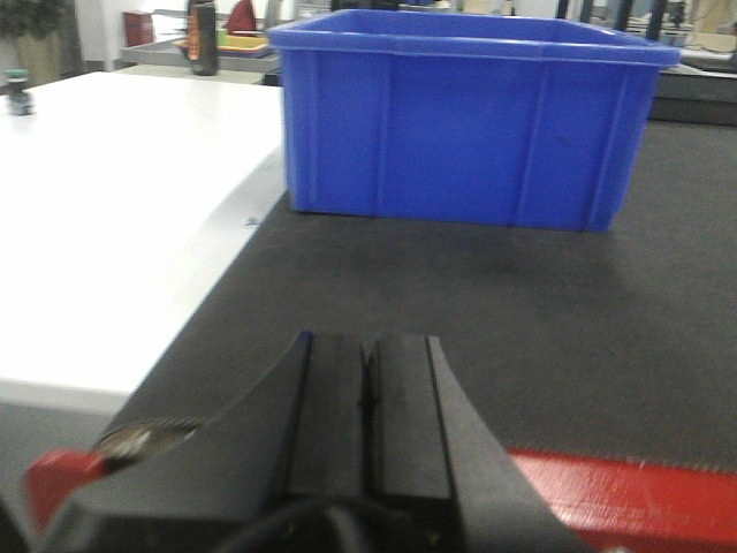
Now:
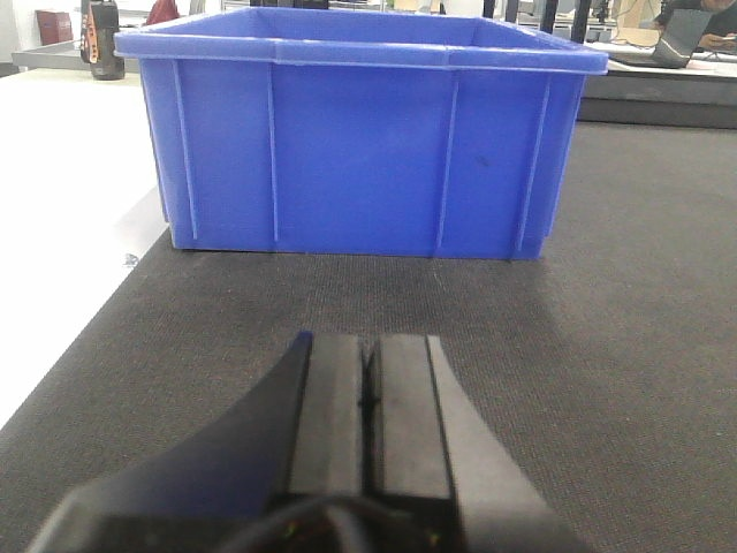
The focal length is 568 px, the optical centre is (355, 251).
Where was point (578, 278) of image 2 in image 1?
[645, 248]
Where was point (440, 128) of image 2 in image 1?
[528, 112]
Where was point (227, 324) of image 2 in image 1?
[346, 265]
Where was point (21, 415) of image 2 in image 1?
[205, 315]
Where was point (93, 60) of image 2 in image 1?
[194, 57]
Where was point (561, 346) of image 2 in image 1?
[628, 296]
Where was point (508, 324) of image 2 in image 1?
[582, 278]
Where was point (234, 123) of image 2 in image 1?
[354, 105]
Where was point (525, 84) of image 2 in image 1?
[605, 76]
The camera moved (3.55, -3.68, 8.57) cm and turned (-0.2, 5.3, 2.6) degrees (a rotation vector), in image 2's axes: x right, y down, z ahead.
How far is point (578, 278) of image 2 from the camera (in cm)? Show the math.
Same point in image 1: (645, 248)
Lens distortion: small
Corrected for the turn = (645, 248) rotated by (0.2, -5.3, -2.6) degrees = (581, 235)
Parallax in y = 235 - 278 = -43 px
Pixels from centre = 235 - 251 = -16 px
Depth = (focal length * move down - pixels from centre * move ahead) / parallax = (568 * (-3.68) - (-16) * 8.57) / (-43) = (-2090.24 - (-137.12)) / (-43) = -1953.12 / (-43) = 45.4 cm
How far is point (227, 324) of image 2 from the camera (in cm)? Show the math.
Same point in image 1: (346, 265)
Lens distortion: small
Corrected for the turn = (346, 265) rotated by (0.2, -5.3, -2.6) degrees = (294, 265)
Parallax in x = 294 - 227 = 67 px
Pixels from centre = 294 - 355 = -61 px
Depth = (focal length * move right - pixels from centre * move ahead) / parallax = (568 * 3.55 - (-61) * 8.57) / 67 = (2016.4 - (-522.77)) / 67 = 2539.17 / 67 = 37.9 cm
